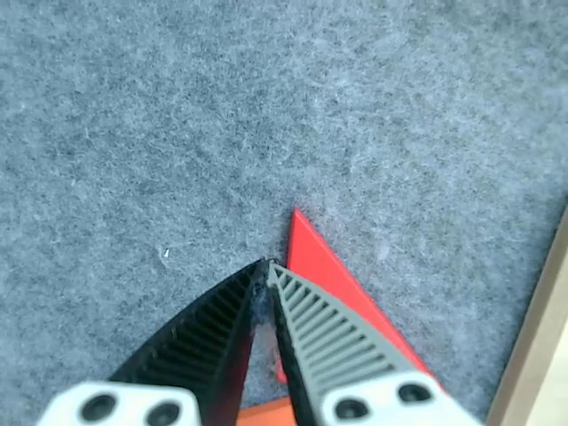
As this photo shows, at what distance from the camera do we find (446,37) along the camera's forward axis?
0.150 metres

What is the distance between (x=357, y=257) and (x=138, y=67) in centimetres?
10.9

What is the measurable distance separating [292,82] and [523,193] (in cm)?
9.8

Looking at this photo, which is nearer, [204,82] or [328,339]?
[328,339]

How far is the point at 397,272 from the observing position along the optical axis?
157 millimetres

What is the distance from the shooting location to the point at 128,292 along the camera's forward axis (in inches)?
6.17

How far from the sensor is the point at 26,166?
15.1 centimetres

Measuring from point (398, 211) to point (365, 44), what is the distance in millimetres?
64

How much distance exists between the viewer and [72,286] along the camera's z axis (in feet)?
0.512

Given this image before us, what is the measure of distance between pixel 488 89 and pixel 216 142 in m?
0.104

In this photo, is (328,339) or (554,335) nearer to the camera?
(328,339)

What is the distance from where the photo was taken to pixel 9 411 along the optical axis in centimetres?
15.9

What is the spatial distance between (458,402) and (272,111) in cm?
13.6

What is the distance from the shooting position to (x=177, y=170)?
0.152m

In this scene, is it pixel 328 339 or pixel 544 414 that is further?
pixel 544 414

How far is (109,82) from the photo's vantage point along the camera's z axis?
149 millimetres

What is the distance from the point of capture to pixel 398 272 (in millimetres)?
157

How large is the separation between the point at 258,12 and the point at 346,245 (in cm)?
9.3

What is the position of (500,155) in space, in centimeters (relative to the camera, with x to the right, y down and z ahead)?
(8.3, -2.2, 15.3)

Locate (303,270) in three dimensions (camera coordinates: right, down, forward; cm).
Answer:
(0.8, 2.0, 14.6)

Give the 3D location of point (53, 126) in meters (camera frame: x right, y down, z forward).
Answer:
(-0.085, -0.033, 0.150)
